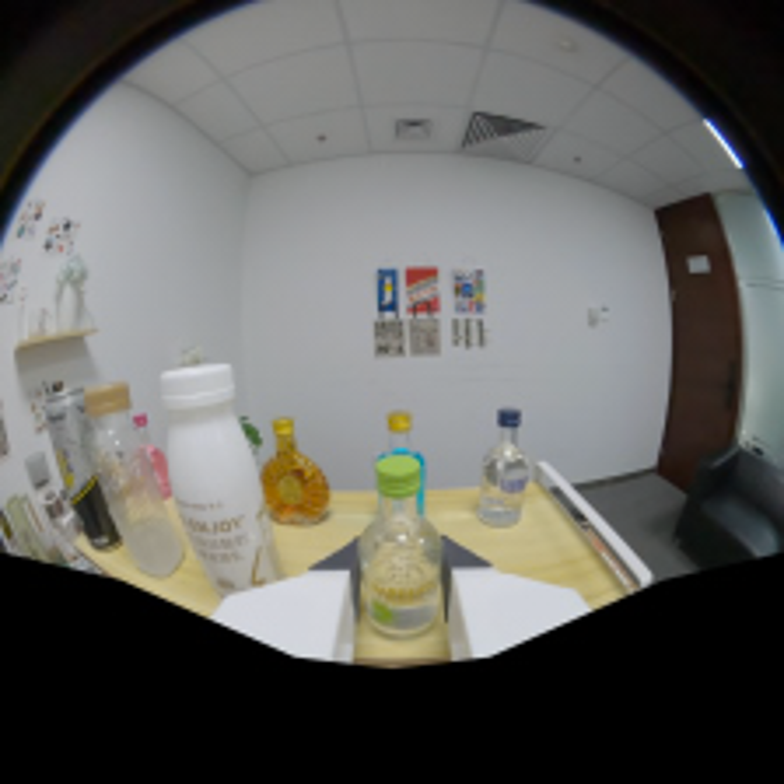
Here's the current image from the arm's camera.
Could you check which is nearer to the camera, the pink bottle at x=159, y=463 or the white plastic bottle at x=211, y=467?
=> the white plastic bottle
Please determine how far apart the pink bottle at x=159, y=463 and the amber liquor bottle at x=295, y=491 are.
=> 17.6 centimeters
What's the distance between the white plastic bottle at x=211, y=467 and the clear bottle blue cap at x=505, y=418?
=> 19.9 centimeters
